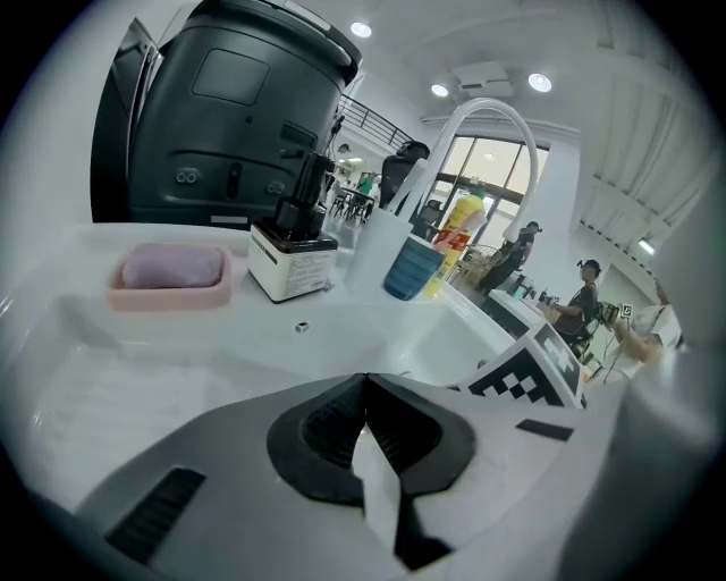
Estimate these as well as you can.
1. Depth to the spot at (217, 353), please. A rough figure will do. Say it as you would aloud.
Fourteen centimetres
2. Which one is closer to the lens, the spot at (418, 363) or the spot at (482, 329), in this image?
The spot at (482, 329)
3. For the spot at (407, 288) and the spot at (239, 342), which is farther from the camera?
The spot at (407, 288)
